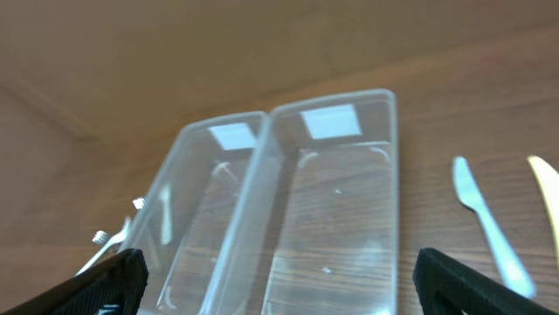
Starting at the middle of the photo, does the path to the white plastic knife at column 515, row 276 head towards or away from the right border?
towards
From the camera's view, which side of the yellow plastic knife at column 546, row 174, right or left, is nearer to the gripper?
left
